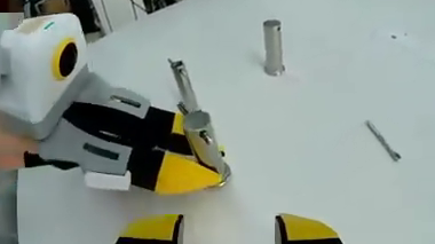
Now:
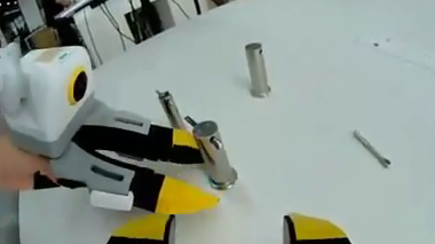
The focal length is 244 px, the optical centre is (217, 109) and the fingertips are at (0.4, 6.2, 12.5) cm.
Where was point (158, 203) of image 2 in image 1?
[158, 181]
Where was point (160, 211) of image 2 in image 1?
[160, 190]
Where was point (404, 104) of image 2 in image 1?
[417, 101]
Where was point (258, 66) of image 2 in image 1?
[275, 44]
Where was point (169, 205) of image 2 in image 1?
[170, 183]
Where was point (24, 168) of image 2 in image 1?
[13, 147]
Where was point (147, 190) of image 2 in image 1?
[145, 168]
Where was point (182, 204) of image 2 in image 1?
[183, 181]
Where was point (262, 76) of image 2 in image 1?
[278, 54]
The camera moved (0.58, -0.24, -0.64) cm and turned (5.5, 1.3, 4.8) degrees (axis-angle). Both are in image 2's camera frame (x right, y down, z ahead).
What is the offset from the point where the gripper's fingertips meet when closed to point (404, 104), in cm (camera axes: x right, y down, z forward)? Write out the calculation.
In image 1: (417, 101)
Lens distortion: too large to triangulate
Estimated depth ≈ 22.3 cm
Right of the camera ≈ 21.9 cm
Down from the camera ≈ -0.5 cm
Offset = (right, down, depth) - fingertips = (21.9, -0.5, 22.3) - (0.4, 6.2, 12.5) = (21.5, -6.7, 9.8) cm
Between the fingers? no
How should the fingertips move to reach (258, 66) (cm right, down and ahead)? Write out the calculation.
In image 1: (275, 44)
Lens distortion: small
Without the rotation = (275, 44) rotated by (-5.5, -1.3, -4.8) degrees = (263, 65)
Disparity in x = 263 - 258 = 5 px, too small to triangulate
Estimated depth ≈ 27.5 cm
Right of the camera = (x - centre x) · depth / focal length = (258 - 217) · 27.5 / 244 = 4.6 cm
Down from the camera = (y - centre y) · depth / focal length = (66 - 109) · 27.5 / 244 = -4.8 cm
Offset = (right, down, depth) - fingertips = (4.6, -4.8, 27.5) - (0.4, 6.2, 12.5) = (4.2, -11.0, 15.0) cm
Between the fingers? no
